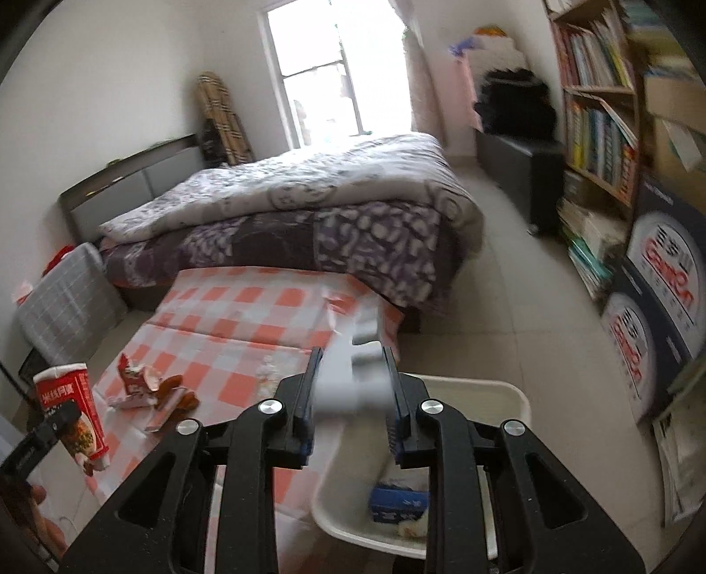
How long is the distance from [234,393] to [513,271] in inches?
36.74

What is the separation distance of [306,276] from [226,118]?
8.481 feet

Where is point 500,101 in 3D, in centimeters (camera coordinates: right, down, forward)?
(85.3, -107.5, 114.4)

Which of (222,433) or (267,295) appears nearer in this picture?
(222,433)

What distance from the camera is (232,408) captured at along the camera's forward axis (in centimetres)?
34.5

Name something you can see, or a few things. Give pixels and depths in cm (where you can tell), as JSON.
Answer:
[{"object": "blue packet", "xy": [397, 505], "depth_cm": 35.5}, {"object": "white bin", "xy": [507, 393], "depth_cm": 28.5}, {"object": "bookshelf", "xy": [596, 109]}]

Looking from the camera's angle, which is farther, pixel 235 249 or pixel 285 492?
pixel 235 249

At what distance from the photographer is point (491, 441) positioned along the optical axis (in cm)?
6.4

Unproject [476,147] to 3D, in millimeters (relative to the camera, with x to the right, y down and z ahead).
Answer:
(1067, -1210, 1988)

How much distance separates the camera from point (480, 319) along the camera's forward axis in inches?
28.74

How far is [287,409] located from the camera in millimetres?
79

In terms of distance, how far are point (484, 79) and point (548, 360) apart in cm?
171.0

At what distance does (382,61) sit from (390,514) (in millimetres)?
2836

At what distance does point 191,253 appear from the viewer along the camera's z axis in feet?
2.512

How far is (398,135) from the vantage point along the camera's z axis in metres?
1.530

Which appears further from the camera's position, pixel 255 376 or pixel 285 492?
pixel 255 376

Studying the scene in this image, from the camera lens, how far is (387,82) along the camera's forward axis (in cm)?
195.8

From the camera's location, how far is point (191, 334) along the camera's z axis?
1.651 feet
